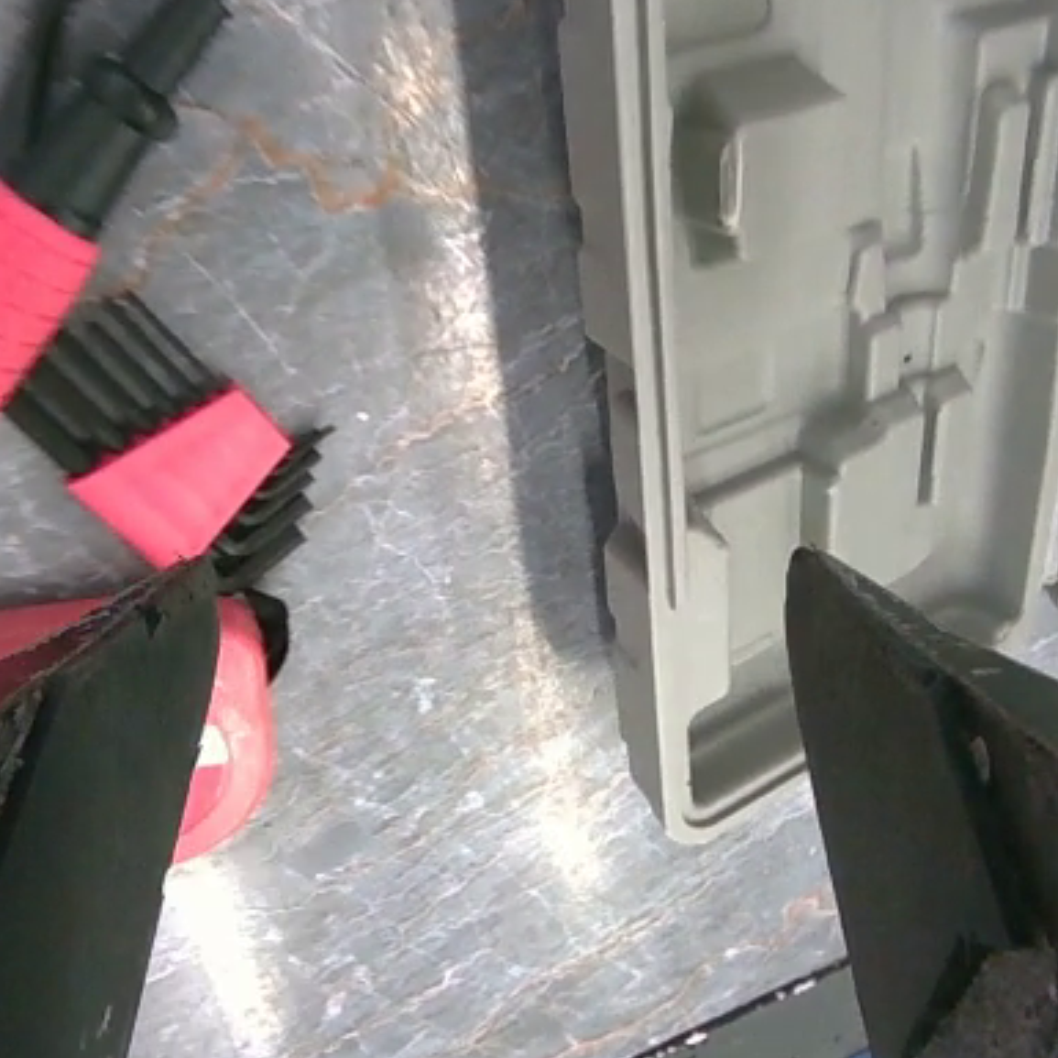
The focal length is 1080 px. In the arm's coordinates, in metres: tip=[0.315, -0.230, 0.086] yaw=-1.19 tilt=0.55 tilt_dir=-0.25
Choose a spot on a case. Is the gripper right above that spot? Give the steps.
Case: pixel (971, 122)
Going straight down, the gripper lands at: (373, 400)
Gap right in the picture ≈ 0.126 m
Gap up in the picture ≈ 0.050 m
Picture right, in the arm's axes = (cos(yaw), sin(yaw)) = (cos(-1.19), sin(-1.19)) = (0.372, -0.928)
Picture up, in the arm's axes = (-sin(yaw), cos(yaw)) = (0.928, 0.372)
Move = gap right × picture right + gap up × picture up = 0.126 × (0.372, -0.928) + 0.050 × (0.928, 0.372) = (0.093, -0.098) m
New position = tip + move = (0.315, -0.230) + (0.093, -0.098) = (0.408, -0.328) m
Length of the move = √(0.093² + (-0.098)²) = 0.135 m
Lined up (within 0.02 m)? 0.135 ≥ 0.02, so no
